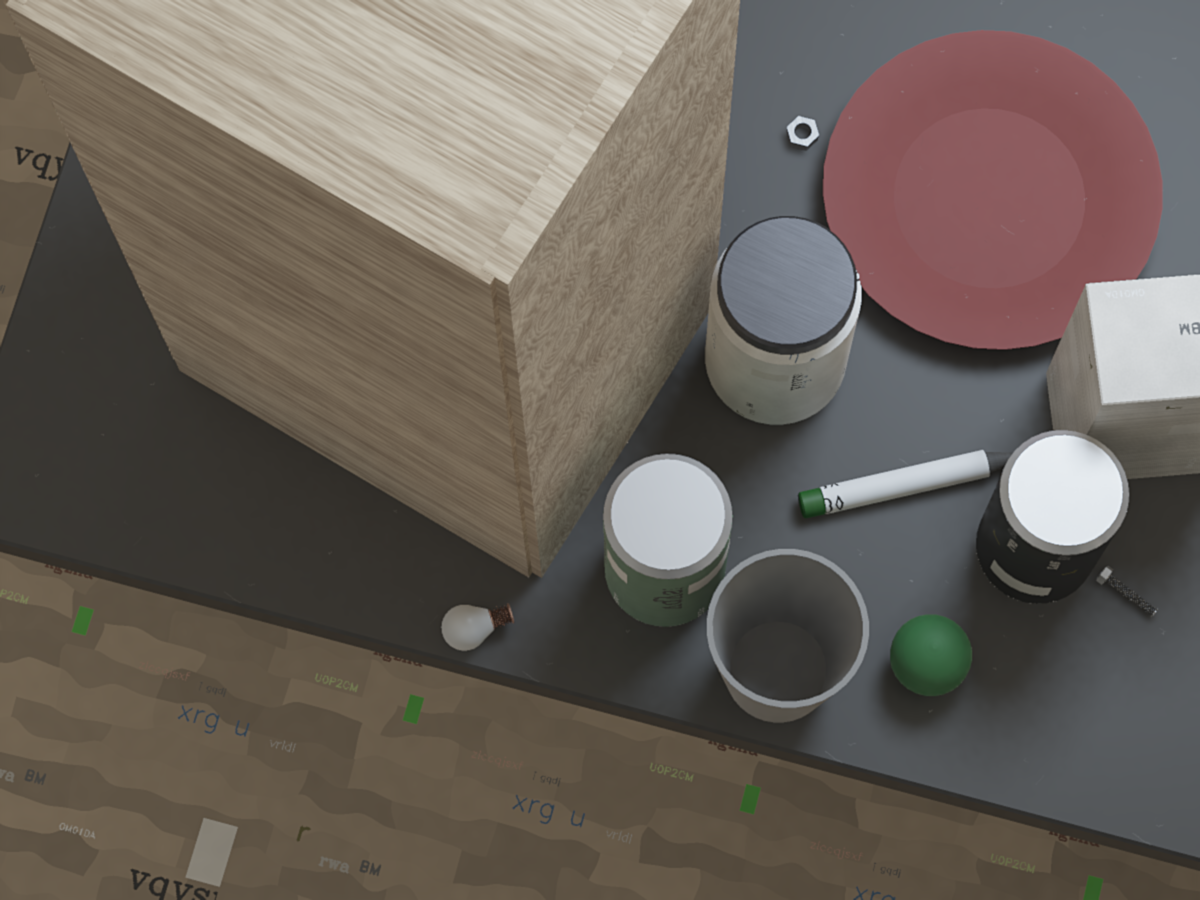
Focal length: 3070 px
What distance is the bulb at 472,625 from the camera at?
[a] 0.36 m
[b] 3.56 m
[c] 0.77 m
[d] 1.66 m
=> d
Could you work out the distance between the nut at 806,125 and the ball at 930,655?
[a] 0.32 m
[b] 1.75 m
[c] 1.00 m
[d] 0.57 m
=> a
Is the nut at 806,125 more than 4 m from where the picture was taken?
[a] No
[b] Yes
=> a
